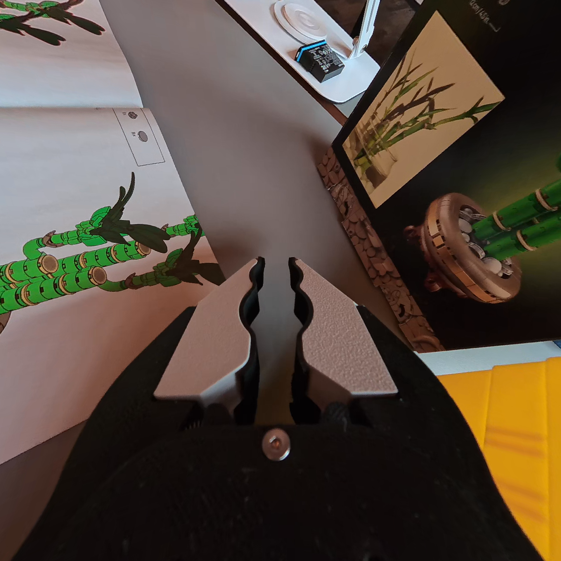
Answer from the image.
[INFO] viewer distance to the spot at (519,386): 12.5 cm
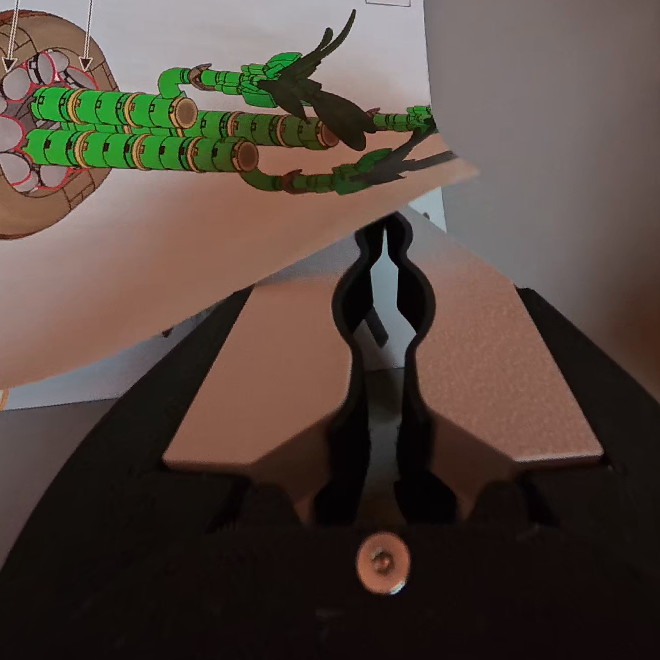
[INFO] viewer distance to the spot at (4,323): 13.2 cm
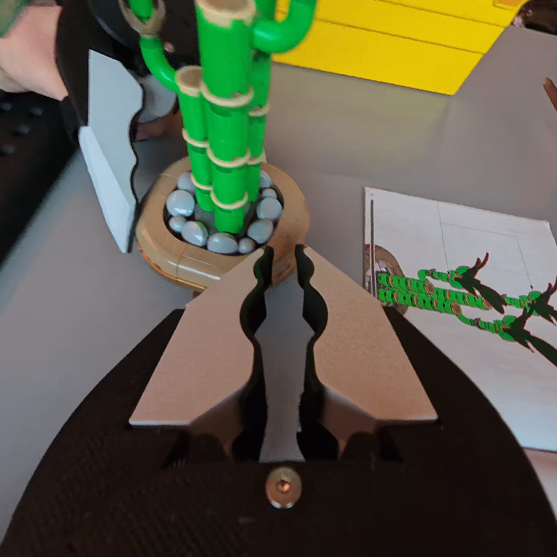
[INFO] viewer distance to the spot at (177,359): 7.9 cm
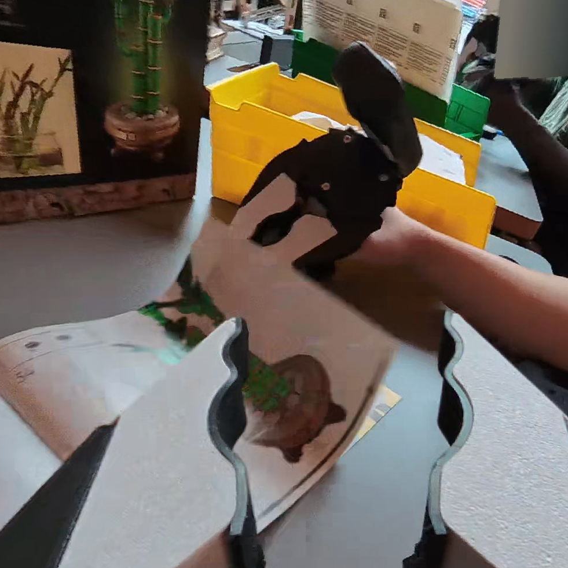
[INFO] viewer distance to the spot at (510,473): 7.1 cm
